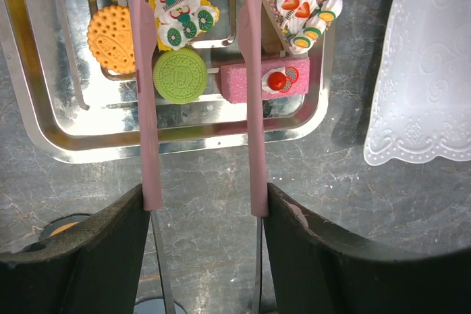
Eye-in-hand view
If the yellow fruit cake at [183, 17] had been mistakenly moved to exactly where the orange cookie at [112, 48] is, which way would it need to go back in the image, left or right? right
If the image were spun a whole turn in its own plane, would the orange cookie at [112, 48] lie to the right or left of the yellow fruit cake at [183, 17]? left
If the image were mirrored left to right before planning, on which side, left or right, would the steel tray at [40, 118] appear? right
